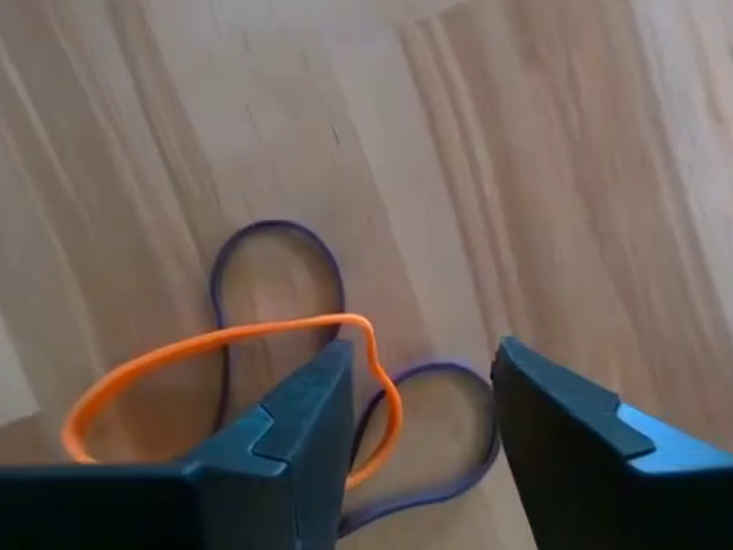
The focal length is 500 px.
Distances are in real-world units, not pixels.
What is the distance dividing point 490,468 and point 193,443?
71 mm

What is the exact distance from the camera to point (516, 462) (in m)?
0.089

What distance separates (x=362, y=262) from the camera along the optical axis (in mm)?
117

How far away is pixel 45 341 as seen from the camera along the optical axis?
4.37 inches

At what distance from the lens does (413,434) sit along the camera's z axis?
11.9 centimetres

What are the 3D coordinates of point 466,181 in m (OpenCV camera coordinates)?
(0.024, -0.023, 0.119)

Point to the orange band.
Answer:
(184, 375)

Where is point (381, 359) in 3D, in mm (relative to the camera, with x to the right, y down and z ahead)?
(4, 20, 118)

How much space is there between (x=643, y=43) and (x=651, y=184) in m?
0.036

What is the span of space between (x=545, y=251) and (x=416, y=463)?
0.200ft

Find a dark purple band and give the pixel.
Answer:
(274, 268)

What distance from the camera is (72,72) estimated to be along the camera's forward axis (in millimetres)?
110

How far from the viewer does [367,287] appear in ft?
0.385

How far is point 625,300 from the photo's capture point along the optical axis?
123 mm

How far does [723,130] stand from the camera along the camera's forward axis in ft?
0.409

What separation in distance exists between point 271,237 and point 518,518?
92mm
